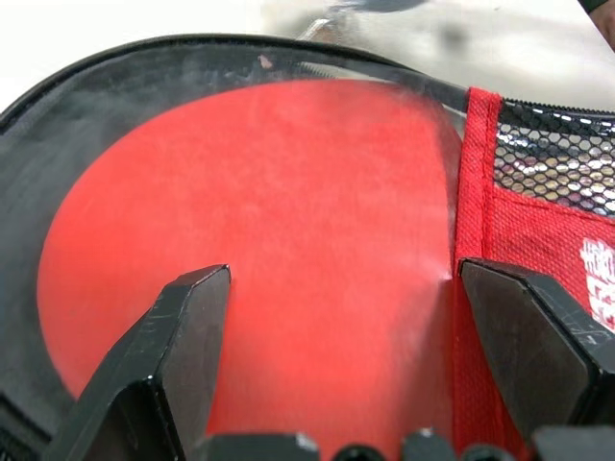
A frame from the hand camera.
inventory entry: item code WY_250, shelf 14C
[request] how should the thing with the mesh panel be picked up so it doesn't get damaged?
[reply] grip the sturdy edge, not the mesh
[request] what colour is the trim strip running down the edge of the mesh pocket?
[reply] the trim strip is red.
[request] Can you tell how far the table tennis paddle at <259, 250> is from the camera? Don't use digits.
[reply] Four inches.
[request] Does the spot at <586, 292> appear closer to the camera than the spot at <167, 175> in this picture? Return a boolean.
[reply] True
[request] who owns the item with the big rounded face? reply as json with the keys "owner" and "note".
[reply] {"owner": null, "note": "can't tell who owns it from a photo"}
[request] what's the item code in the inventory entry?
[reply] the item code is WY_250.
